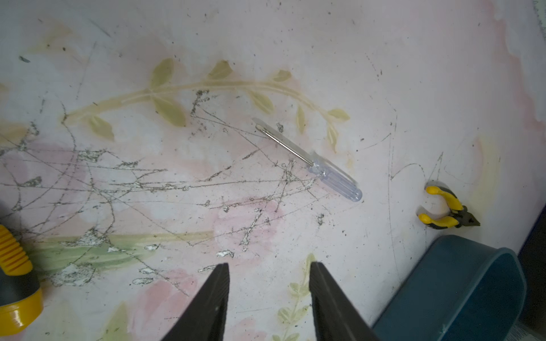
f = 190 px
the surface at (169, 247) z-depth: 6.8in
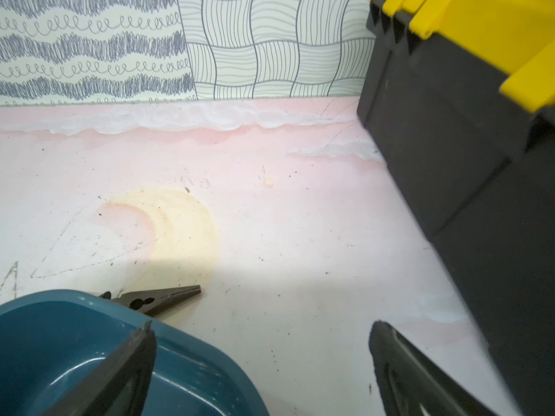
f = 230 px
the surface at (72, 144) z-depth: 11.4in
